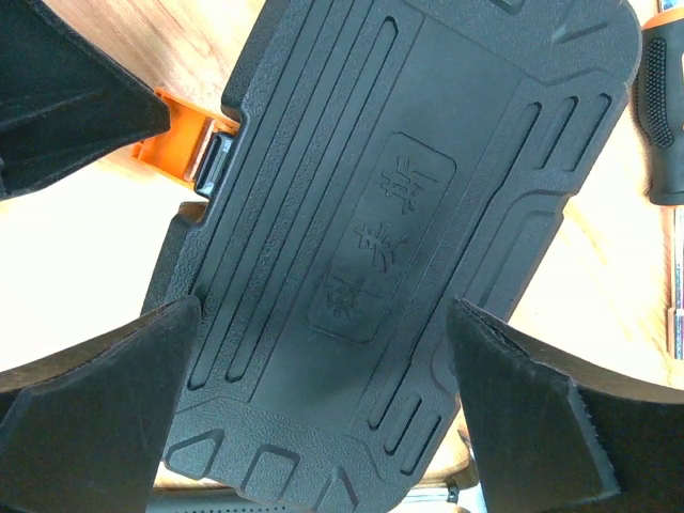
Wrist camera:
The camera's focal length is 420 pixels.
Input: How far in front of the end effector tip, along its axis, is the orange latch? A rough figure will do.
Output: 78 mm.
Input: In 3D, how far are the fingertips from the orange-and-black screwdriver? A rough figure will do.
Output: 204 mm.
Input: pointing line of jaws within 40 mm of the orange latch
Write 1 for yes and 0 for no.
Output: 0
